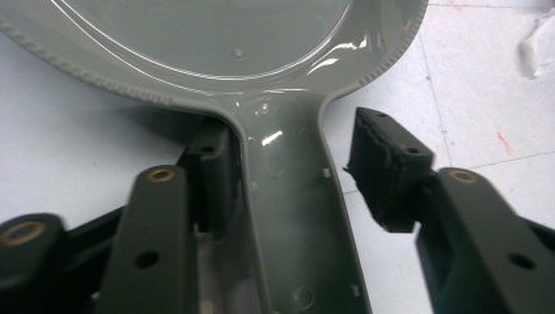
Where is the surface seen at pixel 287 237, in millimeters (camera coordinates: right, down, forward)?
(3, 24, 86)

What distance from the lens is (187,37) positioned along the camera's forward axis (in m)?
0.109

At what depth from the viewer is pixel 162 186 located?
69mm

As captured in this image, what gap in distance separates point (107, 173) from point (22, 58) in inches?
1.94

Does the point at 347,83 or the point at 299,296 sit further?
the point at 347,83

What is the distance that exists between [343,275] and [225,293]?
1.94 inches

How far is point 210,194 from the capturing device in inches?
3.07

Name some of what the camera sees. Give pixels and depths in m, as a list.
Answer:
- wide glossy pan (216,45): 0.112 m
- white scrap (539,42): 0.167 m

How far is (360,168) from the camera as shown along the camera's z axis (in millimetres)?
97

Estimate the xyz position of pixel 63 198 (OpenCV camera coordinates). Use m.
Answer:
(-0.072, 0.014, 0.094)

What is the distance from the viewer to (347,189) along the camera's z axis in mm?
126

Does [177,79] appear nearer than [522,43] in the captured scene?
Yes

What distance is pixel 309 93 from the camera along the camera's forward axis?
11.0cm

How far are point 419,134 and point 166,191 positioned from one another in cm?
12.4

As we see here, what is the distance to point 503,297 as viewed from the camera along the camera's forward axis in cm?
4.5

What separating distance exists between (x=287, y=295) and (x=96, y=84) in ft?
0.253

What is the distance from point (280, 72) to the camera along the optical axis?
0.388 ft
